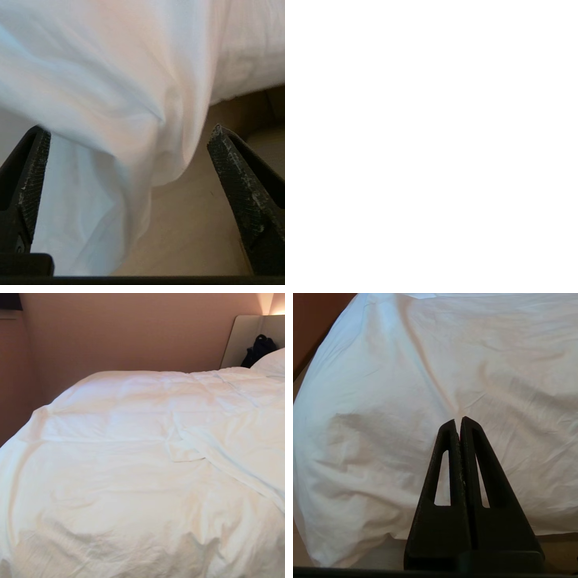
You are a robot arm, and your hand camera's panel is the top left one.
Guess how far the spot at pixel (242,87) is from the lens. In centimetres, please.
45.9 centimetres.
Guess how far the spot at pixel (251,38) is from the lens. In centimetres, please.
35.8 centimetres.
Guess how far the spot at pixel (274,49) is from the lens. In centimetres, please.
40.1 centimetres.
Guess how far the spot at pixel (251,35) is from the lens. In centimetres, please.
35.5 centimetres.
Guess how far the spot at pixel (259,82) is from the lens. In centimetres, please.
46.5 centimetres.
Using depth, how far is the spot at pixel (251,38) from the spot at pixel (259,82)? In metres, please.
0.126 metres.
